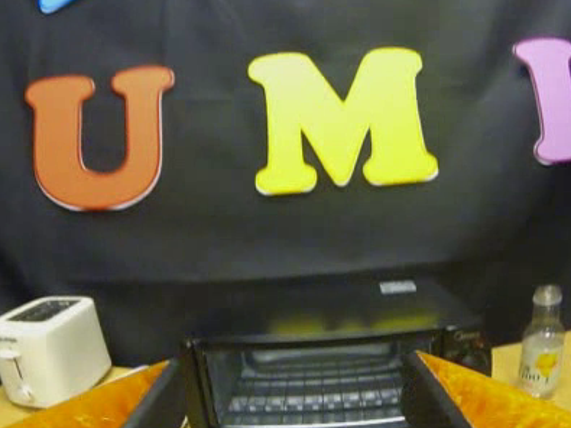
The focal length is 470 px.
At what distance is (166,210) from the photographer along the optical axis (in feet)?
2.661

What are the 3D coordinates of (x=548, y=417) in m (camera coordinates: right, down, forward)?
(0.067, 0.063, 0.096)

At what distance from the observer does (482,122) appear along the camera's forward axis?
31.40 inches

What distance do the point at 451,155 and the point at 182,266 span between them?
54.2 centimetres

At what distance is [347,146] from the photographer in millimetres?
815

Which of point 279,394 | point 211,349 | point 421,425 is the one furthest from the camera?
point 279,394

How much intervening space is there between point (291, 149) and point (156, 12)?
0.415m

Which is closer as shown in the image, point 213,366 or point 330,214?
point 213,366

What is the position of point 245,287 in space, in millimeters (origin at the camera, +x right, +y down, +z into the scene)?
(-72, 150, 817)

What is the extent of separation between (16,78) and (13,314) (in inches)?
20.85

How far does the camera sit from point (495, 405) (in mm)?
108

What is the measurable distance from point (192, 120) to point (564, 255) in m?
0.790

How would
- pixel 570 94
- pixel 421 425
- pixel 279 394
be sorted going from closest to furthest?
pixel 421 425, pixel 279 394, pixel 570 94

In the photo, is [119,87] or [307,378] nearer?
[307,378]

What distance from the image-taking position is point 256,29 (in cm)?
81.9

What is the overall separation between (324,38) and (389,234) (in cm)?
44.0

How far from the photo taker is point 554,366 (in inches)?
19.43

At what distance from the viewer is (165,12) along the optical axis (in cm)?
80.7

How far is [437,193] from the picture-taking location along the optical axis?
31.87 inches

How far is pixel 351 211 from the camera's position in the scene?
2.663 ft

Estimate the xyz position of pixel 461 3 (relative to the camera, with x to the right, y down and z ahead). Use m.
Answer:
(0.360, -0.476, 0.797)

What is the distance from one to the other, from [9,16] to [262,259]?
0.785 meters

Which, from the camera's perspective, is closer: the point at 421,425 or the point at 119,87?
the point at 421,425
